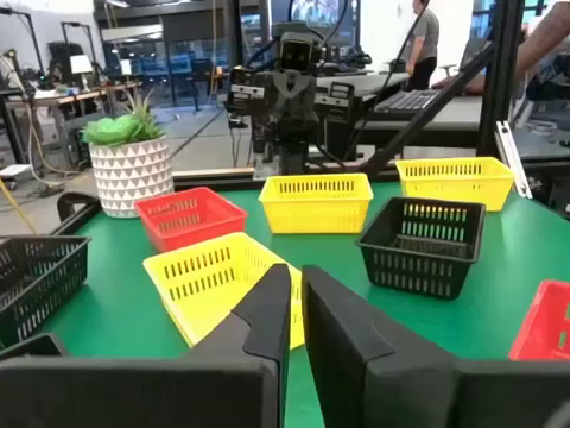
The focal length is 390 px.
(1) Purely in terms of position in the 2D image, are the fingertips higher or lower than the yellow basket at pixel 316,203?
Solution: lower
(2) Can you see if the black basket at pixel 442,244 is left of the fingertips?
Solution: no
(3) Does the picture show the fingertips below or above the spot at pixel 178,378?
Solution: above
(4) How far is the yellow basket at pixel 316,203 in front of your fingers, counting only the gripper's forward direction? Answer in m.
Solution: 0.409 m
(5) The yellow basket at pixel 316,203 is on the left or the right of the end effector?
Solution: right
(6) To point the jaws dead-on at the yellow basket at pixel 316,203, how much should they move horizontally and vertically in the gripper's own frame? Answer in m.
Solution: right by 0.070 m and down by 0.108 m
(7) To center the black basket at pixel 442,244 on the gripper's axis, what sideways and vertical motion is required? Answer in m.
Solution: right by 0.223 m and down by 0.142 m
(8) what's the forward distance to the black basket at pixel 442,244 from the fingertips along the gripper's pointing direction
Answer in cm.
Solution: 34.9 cm
